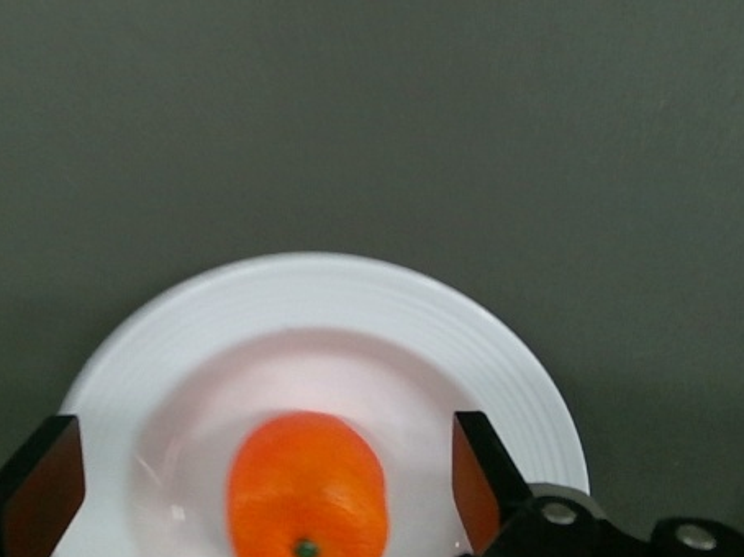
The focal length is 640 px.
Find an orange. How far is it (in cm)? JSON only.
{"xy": [307, 479], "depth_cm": 23.6}
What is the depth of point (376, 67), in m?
0.27
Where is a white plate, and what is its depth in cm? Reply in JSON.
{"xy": [361, 339], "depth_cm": 25.4}
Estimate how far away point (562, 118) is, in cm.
26.9
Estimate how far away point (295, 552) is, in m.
0.23
